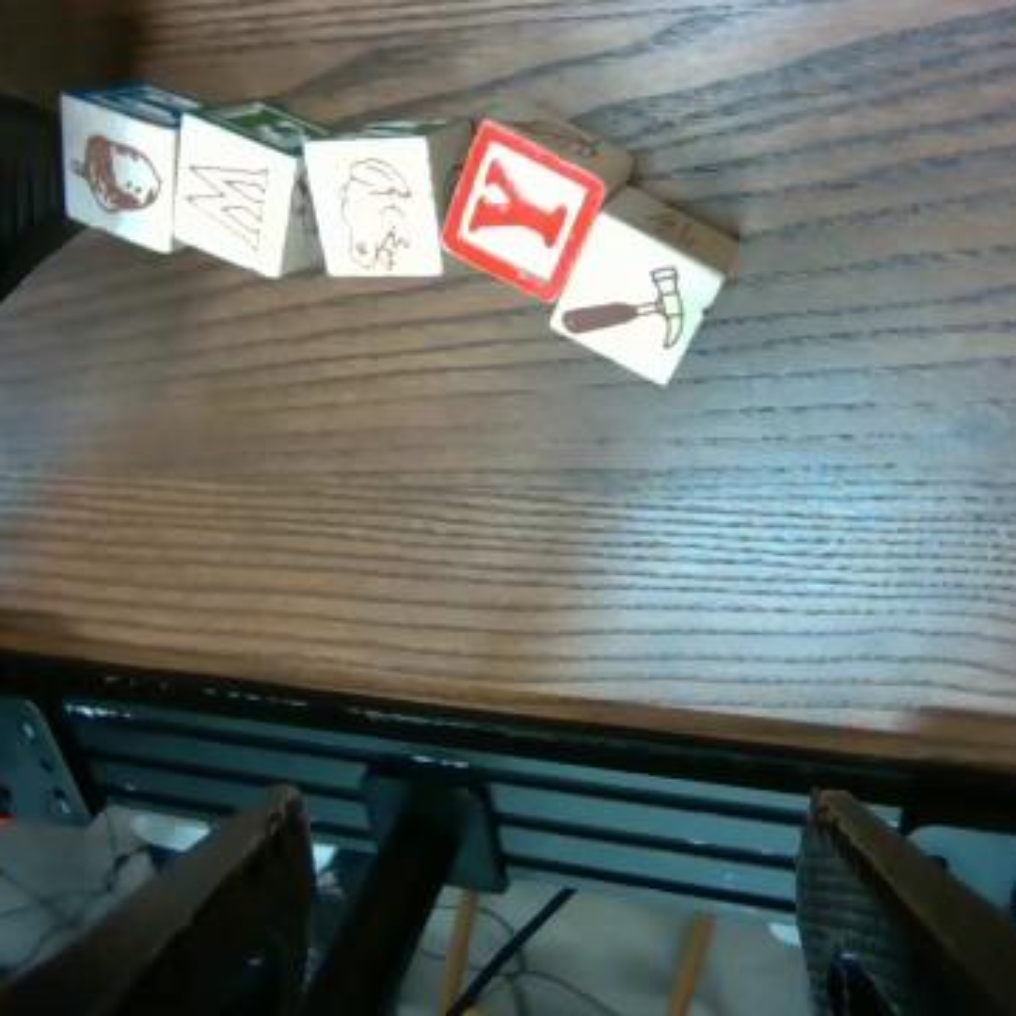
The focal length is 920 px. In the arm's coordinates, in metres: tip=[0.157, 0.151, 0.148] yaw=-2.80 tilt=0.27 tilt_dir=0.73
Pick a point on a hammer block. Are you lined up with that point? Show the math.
Hammer block: pixel (656, 263)
Spot straight below the gripper: (717, 331)
Error right in the image ≈ -0.012 m
Error up in the image ≈ 0.024 m
Image right, in the arm's axes = (cos(yaw), sin(yaw)) = (cos(-2.80), sin(-2.80)) = (-0.942, -0.335)
Image up, in the arm's axes = (-sin(yaw), cos(yaw)) = (0.335, -0.942)
Move = error right × image right + error up × image up = -0.012 × (-0.942, -0.335) + 0.024 × (0.335, -0.942) = (0.019, -0.019) m
New position = tip + move = (0.157, 0.151) + (0.019, -0.019) = (0.176, 0.132) m
Distance to move = √(0.019² + (-0.019)²) = 0.027 m
Lined up (within 0.02 m)? 0.027 ≥ 0.02, so no
